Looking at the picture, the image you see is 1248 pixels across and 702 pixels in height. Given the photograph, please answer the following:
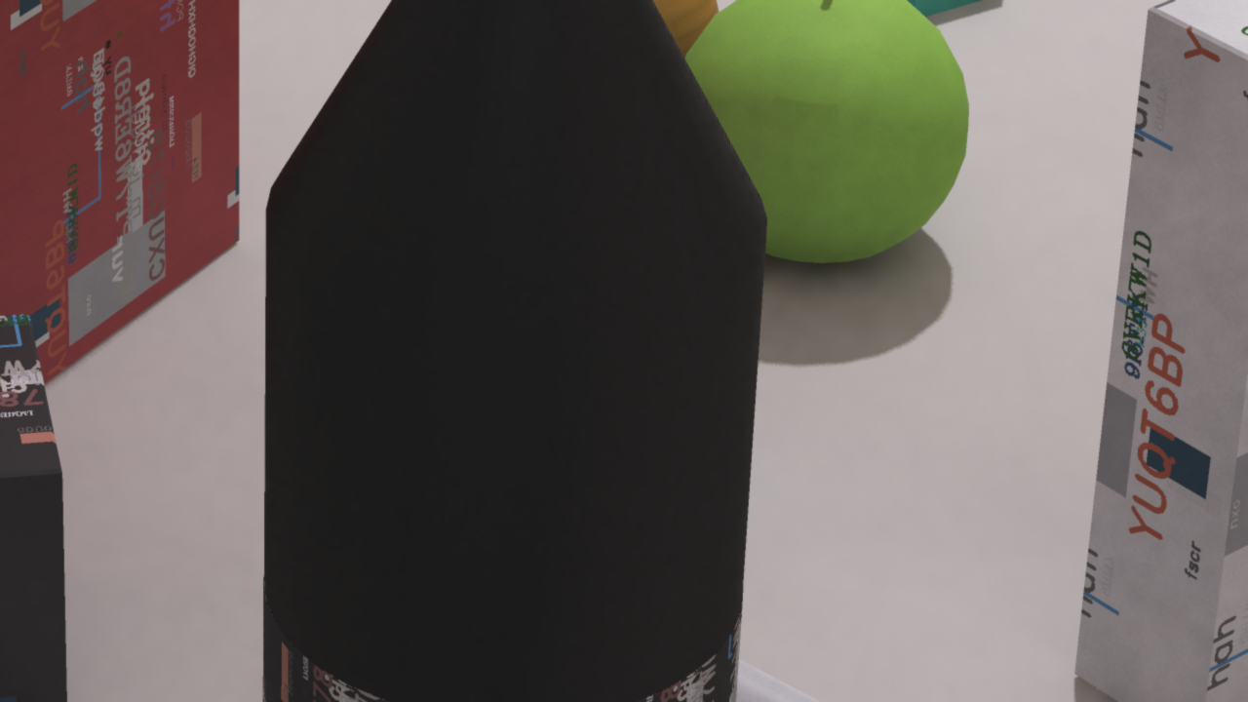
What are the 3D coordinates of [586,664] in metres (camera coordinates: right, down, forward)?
(-0.007, 0.055, 0.850)

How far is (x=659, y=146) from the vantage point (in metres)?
0.821

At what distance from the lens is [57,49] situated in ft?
3.911

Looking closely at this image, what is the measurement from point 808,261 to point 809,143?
1.72 inches

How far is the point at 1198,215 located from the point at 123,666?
273 millimetres

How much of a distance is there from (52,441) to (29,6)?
14.1 cm

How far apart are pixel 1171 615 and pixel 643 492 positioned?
0.990ft

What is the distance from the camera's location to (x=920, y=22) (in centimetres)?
128.2

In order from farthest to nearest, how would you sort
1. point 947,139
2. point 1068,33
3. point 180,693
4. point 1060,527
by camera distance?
point 1068,33, point 947,139, point 1060,527, point 180,693

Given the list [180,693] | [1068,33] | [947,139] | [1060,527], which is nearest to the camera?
[180,693]

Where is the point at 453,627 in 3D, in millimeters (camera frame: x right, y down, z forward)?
(-30, 48, 843)

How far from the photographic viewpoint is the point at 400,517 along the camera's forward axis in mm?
835

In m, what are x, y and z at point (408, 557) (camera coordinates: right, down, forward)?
(-0.037, 0.036, 0.839)

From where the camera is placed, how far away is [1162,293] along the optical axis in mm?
1077

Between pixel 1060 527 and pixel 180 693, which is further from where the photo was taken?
pixel 1060 527

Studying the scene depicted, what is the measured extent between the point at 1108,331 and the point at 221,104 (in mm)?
241

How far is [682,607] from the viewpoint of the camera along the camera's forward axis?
2.810 feet

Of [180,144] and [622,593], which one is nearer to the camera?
[622,593]

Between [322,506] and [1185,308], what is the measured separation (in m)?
0.290

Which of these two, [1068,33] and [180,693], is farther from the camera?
[1068,33]

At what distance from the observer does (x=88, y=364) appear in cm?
124.5

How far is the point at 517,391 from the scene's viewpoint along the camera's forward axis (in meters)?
0.817

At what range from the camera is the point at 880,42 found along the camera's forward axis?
4.158ft
